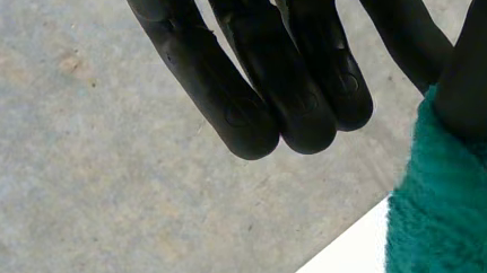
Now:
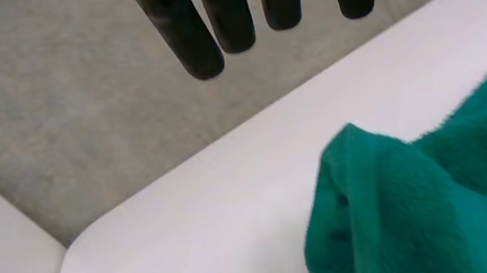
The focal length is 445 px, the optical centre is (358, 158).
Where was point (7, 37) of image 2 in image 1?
[42, 264]
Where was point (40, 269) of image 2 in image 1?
out of view
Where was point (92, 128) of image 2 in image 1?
out of view
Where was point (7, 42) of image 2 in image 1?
[41, 268]
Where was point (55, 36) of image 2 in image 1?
[83, 256]
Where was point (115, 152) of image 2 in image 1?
out of view
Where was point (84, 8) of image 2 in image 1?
[108, 229]
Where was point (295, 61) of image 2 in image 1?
[298, 243]
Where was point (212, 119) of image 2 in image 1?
out of view
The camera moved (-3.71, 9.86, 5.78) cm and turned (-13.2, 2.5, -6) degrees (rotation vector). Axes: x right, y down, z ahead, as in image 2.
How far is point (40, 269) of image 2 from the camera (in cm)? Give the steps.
Same point in image 1: out of view, so can't triangulate
Depth ≈ 51.2 cm
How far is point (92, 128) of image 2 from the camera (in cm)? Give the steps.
Same point in image 1: out of view, so can't triangulate
Depth ≈ 56.2 cm
